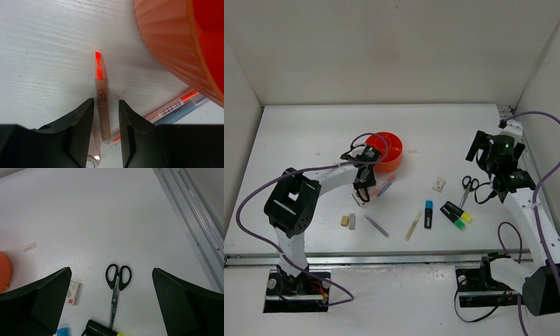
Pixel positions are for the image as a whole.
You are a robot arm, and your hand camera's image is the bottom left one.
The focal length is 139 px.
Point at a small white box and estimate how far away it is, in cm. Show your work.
Location: (73, 292)
Opposite edges: (70, 304), (75, 281)
Apparent size = √((75 - 70)² + (304 - 281)²) = 24 px
Real size ≈ 5.5 cm
Depth = focal length · real size / apparent size = 139 · 5.5 / 24 = 31.9 cm
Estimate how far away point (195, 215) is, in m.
0.381
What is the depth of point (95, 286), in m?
0.348
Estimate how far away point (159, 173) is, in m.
0.419
